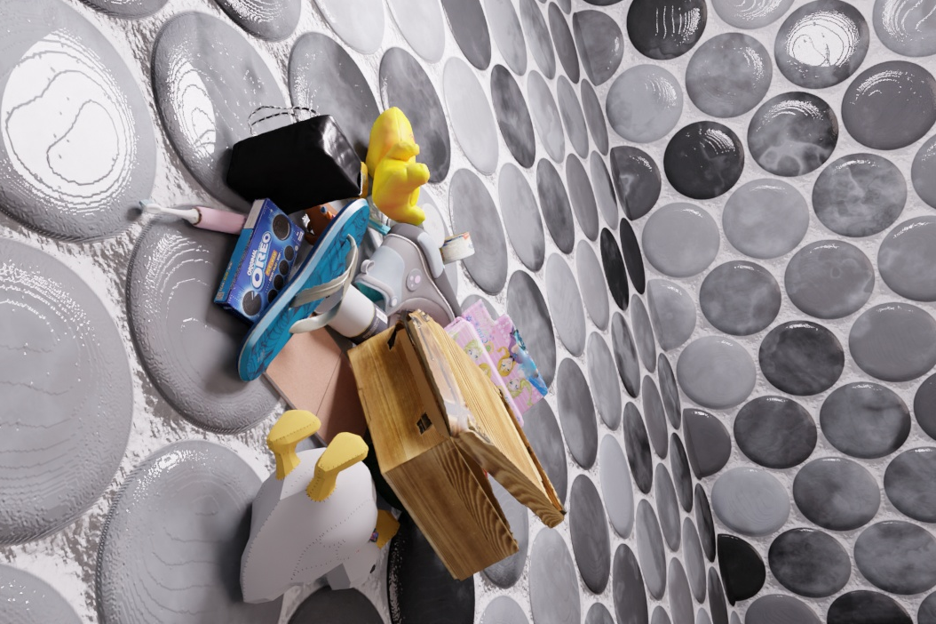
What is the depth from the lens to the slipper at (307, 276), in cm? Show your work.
Edges: (369, 206), (239, 377)
True size parallel to the image plane ≈ 27.2 cm
Apparent size = sqrt((369 - 239)^2 + (377 - 206)^2) = 215 px
Focal length ≈ 810 px
Depth = focal length * true size / apparent size = 810 * 27.2 / 215 = 102.5 cm
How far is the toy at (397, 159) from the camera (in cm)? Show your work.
Edges: (391, 107), (408, 224)
True size parallel to the image plane ≈ 19.1 cm
Apparent size = sqrt((408 - 391)^2 + (224 - 107)^2) = 118 px
Depth = focal length * true size / apparent size = 810 * 19.1 / 118 = 131.1 cm
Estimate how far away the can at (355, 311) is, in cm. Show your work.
Edges: (342, 297), (387, 328)
True size parallel to the image plane ≈ 7.6 cm
Apparent size = sqrt((387 - 342)^2 + (328 - 297)^2) = 55 px
Depth = focal length * true size / apparent size = 810 * 7.6 / 55 = 111.9 cm
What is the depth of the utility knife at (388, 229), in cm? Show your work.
Edges: (368, 220), (441, 252)
True size parallel to the image plane ≈ 12.9 cm
Apparent size = sqrt((441 - 368)^2 + (252 - 220)^2) = 80 px
Depth = focal length * true size / apparent size = 810 * 12.9 / 80 = 130.6 cm
